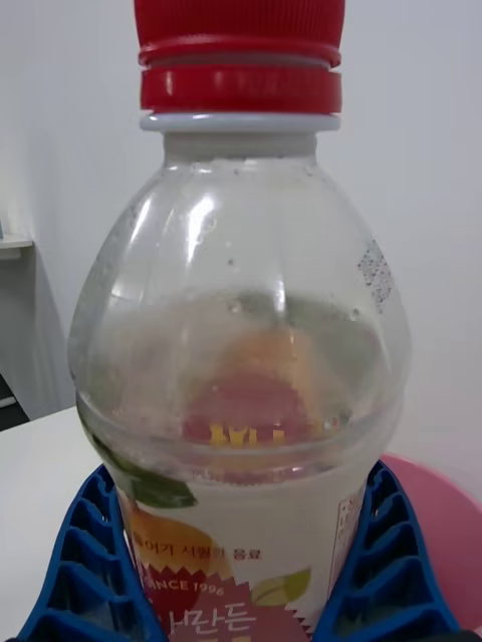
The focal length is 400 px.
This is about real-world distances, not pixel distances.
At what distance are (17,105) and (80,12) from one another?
1.545 ft

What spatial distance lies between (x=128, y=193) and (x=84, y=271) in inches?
13.19

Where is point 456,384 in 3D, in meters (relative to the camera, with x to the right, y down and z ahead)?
(0.197, 0.055, 0.352)

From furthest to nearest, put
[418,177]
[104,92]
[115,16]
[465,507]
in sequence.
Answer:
[104,92], [115,16], [418,177], [465,507]

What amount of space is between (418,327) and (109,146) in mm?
680

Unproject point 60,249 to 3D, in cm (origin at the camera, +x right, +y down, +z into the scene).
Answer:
(-50.0, -21.2, 111.4)

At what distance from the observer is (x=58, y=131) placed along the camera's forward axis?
93.1 centimetres

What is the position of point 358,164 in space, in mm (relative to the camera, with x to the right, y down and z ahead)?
(120, -158, 386)

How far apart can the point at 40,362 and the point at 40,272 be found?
16.59 inches

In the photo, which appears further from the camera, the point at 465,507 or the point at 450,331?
the point at 450,331

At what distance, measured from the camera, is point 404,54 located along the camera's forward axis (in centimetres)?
34.2

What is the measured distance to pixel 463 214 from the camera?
329mm

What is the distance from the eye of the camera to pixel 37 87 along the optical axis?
956 mm

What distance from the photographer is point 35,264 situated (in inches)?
52.14

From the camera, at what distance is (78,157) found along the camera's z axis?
88.6 centimetres

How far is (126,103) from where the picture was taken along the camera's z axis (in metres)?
0.694

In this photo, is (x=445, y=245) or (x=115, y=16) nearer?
(x=445, y=245)

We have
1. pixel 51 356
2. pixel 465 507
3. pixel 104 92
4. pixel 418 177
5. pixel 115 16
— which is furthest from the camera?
pixel 51 356

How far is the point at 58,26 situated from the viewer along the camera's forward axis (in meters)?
0.804

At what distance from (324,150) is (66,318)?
3.340 ft

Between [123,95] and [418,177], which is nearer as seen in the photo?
[418,177]

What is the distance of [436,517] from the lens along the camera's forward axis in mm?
301

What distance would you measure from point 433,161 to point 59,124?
2.901 ft
